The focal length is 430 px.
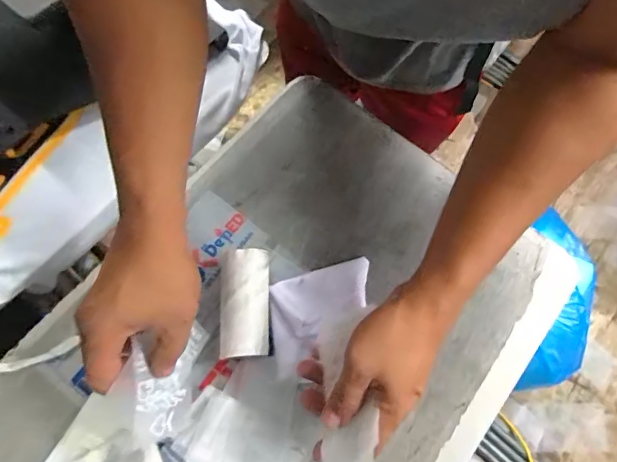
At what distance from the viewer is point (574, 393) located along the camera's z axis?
1134 millimetres

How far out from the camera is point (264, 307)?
16.81 inches

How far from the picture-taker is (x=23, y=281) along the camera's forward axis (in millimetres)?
488

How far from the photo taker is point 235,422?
419 millimetres

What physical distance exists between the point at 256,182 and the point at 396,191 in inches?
6.33

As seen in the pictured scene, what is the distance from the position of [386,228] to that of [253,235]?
146 millimetres

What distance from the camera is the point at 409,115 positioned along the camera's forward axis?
607mm

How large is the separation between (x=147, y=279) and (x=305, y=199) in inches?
7.99

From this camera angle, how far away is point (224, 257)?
1.565ft

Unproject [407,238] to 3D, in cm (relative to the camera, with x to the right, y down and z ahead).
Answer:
(10.9, 0.8, 45.4)

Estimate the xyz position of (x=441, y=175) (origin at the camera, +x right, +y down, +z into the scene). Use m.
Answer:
(0.153, -0.064, 0.469)

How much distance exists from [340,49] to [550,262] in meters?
0.38

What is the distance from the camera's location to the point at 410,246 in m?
0.45

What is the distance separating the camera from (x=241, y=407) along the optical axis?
0.42 meters

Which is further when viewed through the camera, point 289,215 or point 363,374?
point 289,215

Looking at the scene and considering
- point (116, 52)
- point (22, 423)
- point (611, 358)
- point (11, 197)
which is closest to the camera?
point (116, 52)

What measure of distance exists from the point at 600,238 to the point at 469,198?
1198mm

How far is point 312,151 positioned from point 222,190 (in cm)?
11.1

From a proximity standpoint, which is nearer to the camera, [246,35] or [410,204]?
[410,204]

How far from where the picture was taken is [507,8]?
301 mm

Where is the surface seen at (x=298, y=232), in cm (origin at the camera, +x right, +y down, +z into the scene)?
(-0.8, 0.0, 47.2)

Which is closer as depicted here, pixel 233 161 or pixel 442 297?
pixel 442 297

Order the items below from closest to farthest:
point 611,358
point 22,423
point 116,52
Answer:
point 116,52 < point 22,423 < point 611,358
